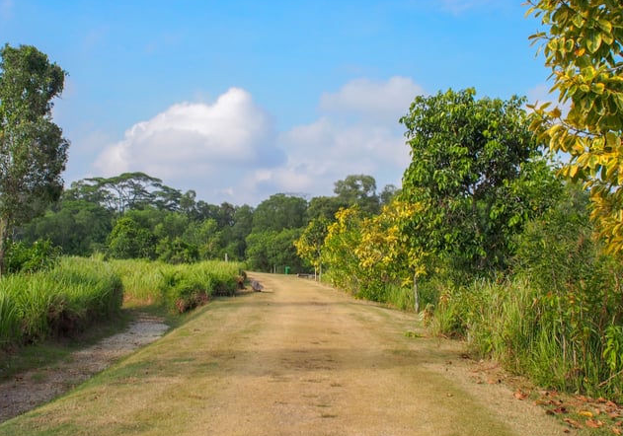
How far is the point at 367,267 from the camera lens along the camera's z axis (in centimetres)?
2009

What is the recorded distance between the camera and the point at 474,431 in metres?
5.33

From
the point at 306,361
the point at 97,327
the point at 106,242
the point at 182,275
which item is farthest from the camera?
the point at 106,242

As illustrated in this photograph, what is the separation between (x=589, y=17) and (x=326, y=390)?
15.1 feet

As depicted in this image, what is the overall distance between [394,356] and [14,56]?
15302 mm

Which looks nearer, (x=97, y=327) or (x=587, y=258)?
(x=587, y=258)

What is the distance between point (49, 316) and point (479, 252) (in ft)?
27.3

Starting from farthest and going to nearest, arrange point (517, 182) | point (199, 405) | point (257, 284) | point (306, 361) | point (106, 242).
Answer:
1. point (106, 242)
2. point (257, 284)
3. point (517, 182)
4. point (306, 361)
5. point (199, 405)

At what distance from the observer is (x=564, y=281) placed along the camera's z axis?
7.21 metres

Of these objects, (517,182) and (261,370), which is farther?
(517,182)

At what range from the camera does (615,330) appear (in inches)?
254

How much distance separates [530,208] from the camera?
1071 cm

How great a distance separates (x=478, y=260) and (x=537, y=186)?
2.55 meters

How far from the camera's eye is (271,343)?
10.2 m

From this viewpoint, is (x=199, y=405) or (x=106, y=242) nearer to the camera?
(x=199, y=405)

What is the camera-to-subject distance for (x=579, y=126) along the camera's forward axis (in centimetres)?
528

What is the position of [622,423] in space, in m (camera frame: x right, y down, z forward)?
(2.91, 1.91, 5.77)

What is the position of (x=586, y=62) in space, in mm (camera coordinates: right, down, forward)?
(2445, -1381, 5266)

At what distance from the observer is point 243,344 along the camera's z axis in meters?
10.1

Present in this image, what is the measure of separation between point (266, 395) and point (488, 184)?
7.03 metres

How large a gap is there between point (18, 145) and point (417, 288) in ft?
42.0

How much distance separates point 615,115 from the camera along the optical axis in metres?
5.01

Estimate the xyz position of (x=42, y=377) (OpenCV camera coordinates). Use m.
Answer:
(-4.00, 2.36, 9.27)
